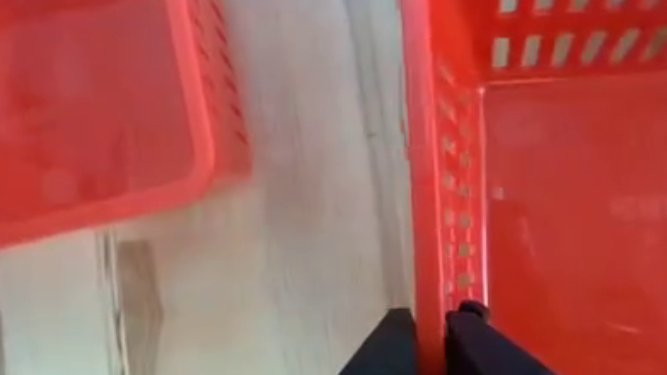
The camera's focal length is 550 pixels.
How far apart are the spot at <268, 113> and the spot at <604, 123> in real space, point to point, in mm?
~92 mm
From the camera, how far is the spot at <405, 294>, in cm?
15.1 cm or so.
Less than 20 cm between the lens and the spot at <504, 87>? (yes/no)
yes
